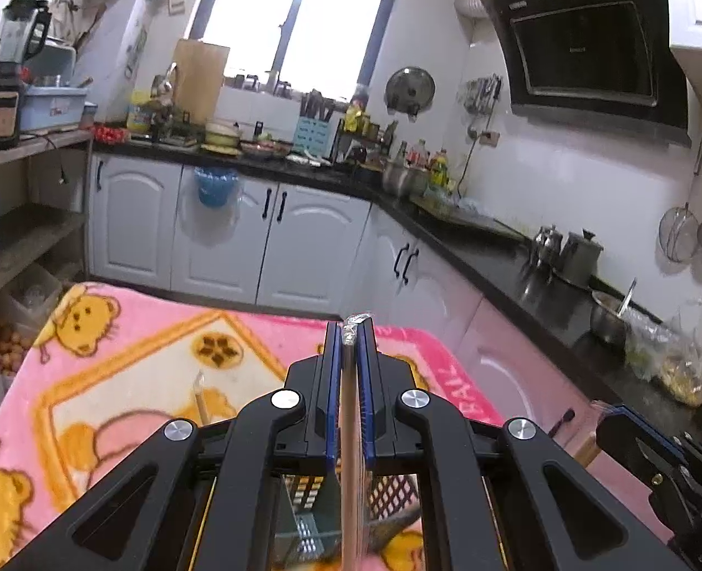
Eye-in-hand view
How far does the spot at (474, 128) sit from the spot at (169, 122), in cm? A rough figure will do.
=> 162cm
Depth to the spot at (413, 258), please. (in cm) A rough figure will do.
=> 110cm
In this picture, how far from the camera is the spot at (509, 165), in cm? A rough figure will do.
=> 141cm
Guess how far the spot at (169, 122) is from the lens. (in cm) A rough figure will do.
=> 139cm
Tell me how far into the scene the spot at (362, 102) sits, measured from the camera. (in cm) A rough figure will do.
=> 176cm
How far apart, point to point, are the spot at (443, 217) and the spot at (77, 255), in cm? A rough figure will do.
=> 151cm
